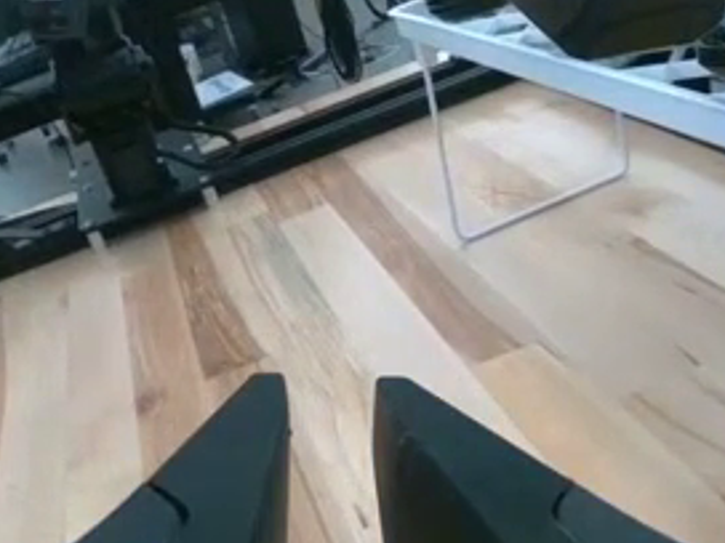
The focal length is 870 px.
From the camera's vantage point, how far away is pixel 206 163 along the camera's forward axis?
76.7 centimetres

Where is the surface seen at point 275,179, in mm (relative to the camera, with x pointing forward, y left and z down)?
(778, 80, -83)

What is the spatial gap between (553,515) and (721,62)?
0.229 m

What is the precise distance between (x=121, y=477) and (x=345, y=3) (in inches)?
45.16

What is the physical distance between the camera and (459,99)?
0.853 m

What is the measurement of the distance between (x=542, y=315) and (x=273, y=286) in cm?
19.0

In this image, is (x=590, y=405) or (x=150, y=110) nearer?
(x=590, y=405)

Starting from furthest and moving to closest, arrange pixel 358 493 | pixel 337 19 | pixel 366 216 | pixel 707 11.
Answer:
pixel 337 19, pixel 366 216, pixel 358 493, pixel 707 11

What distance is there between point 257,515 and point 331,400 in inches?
15.64

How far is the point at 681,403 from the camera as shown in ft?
1.317

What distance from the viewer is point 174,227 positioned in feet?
2.440

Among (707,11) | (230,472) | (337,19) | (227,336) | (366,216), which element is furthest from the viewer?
(337,19)

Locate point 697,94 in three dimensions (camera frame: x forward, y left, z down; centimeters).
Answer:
(28.8, -10.4, -5.6)

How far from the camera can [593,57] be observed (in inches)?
14.17

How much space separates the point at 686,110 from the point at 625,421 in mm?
160

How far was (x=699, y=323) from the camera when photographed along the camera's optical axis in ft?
1.473

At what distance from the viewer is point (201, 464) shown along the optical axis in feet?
0.255

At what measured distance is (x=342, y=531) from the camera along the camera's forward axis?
0.379 meters

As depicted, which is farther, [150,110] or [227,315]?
[150,110]

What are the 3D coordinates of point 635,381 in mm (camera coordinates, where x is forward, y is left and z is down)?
(422, -125, 51)

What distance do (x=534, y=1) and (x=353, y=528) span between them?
9.10 inches

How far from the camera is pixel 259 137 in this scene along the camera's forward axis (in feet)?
2.623

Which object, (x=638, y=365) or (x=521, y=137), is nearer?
(x=638, y=365)
